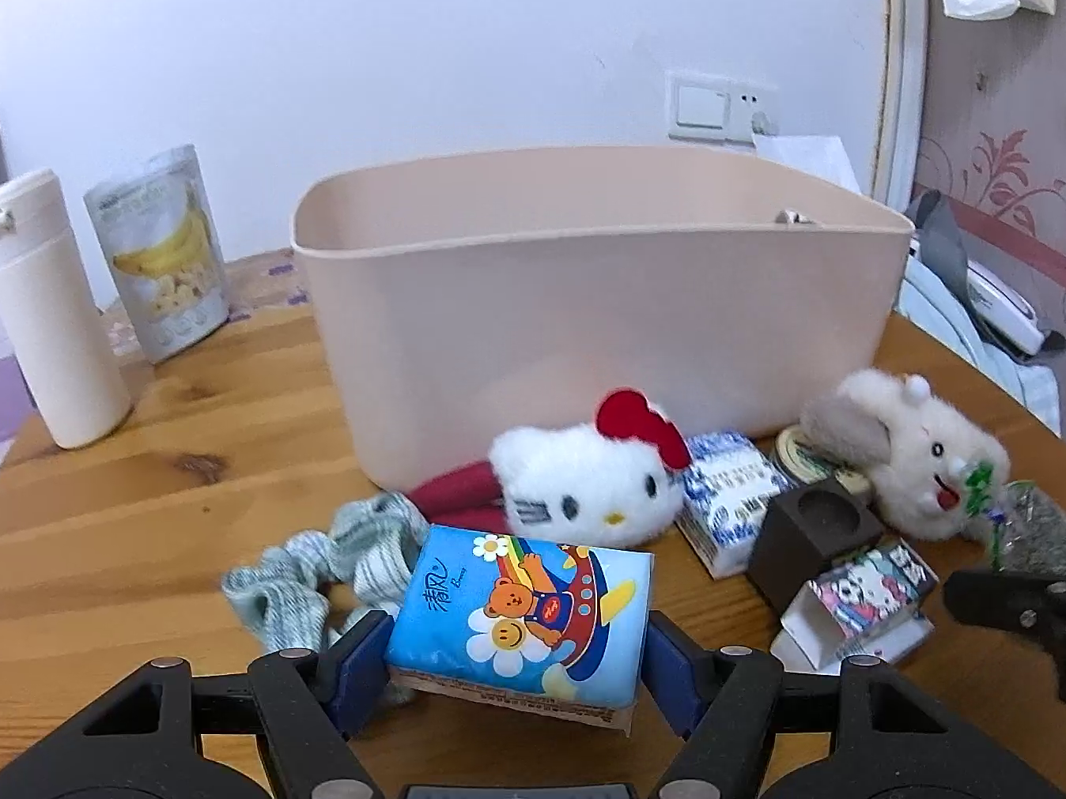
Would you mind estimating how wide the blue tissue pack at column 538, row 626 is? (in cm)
5.6 centimeters
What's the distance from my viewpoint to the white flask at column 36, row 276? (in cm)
23.6 centimeters
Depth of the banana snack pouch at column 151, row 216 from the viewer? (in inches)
13.6 inches
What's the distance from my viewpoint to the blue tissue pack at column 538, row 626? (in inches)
5.2 inches
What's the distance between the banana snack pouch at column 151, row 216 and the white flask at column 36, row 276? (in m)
0.137 meters
